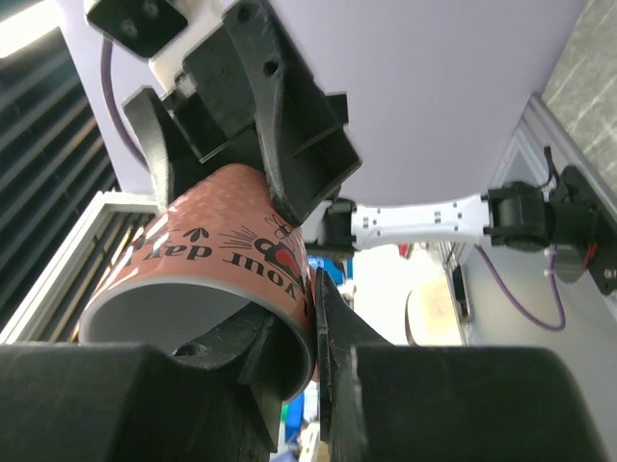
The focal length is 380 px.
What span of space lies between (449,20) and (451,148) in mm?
257

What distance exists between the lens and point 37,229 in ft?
8.162

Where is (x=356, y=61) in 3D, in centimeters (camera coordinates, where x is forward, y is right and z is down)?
(66.4, 7.2, -29.7)

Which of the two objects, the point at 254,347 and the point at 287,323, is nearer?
the point at 254,347

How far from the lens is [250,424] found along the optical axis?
64 mm

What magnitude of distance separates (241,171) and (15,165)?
8.953ft

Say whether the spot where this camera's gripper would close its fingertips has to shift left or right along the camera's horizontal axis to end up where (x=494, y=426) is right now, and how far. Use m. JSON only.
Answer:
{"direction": "right", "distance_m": 0.019}

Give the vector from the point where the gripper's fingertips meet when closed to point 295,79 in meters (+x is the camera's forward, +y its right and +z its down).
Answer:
(0.042, -0.005, -0.094)

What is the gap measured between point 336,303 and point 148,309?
0.072 m

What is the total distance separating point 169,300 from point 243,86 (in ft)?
0.409

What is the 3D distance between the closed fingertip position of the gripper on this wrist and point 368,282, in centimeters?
250.9

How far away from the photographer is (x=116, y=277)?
0.104 m

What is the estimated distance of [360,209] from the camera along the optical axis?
1.916ft

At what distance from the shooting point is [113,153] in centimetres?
85.5

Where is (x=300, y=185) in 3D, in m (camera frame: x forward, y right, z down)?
(0.161, -0.006, -0.019)

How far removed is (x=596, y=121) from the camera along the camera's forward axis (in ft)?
1.727

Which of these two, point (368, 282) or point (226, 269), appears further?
point (368, 282)

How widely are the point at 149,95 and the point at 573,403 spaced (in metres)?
0.228

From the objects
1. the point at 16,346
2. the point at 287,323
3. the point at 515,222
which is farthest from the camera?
the point at 515,222

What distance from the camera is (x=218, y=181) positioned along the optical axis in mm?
149

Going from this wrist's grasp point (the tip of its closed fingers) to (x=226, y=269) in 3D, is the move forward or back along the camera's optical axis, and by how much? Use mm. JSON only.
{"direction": "back", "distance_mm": 49}

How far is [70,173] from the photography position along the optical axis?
2659 millimetres

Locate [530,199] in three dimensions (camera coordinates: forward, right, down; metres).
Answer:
(0.488, 0.280, -0.038)

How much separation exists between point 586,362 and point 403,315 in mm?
1321

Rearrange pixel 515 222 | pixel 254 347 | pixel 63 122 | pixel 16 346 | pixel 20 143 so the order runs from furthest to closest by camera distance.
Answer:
pixel 63 122 → pixel 20 143 → pixel 515 222 → pixel 254 347 → pixel 16 346

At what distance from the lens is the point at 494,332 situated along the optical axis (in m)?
0.799

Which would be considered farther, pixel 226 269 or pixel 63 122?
pixel 63 122
